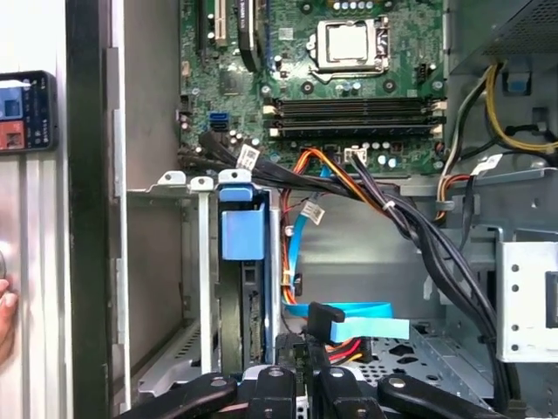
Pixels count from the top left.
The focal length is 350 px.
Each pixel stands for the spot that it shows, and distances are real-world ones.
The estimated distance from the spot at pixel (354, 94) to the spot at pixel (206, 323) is 23.9 centimeters.
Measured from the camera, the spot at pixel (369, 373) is 25.2 centimeters away.
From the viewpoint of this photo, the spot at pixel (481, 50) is 27.5 centimeters away.
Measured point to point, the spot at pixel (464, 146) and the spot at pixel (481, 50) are 8.3 centimeters apart.
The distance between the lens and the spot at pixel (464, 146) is 32.1 centimeters.
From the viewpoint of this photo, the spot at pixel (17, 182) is 35.5 centimeters away.
